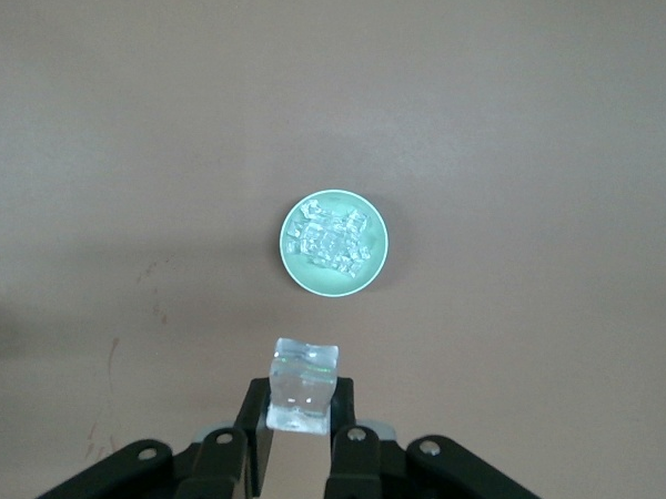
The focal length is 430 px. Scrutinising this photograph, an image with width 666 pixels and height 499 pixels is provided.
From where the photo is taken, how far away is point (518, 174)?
0.578 metres

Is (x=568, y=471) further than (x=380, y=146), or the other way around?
(x=568, y=471)

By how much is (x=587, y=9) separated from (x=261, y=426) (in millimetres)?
656

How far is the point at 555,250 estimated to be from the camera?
0.594 metres

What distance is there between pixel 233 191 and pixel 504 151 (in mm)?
367

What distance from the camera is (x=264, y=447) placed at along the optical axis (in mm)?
139

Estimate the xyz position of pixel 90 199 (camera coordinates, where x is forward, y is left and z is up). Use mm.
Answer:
(573, 328, 68)

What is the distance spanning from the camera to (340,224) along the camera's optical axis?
0.565 meters

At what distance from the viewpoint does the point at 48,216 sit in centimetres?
57.6

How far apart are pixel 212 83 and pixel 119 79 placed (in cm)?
12.2

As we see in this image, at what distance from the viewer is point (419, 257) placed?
59.2 centimetres

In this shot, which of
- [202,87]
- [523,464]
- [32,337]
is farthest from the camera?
[523,464]

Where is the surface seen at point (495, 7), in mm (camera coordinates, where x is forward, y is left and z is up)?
(547, -209, 312)

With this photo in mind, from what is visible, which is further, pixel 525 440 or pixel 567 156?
pixel 525 440

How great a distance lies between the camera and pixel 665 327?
613mm

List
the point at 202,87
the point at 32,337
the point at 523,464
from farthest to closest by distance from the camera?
the point at 523,464 > the point at 32,337 > the point at 202,87

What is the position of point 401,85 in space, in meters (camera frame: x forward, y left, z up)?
(0.559, -0.089, 0.214)

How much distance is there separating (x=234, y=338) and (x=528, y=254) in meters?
0.426

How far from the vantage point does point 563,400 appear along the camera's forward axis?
0.627m

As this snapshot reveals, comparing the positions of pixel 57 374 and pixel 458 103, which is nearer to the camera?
pixel 458 103

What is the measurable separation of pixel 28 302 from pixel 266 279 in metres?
0.337

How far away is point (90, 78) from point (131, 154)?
0.360 ft

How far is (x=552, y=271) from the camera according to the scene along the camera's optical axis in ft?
1.962
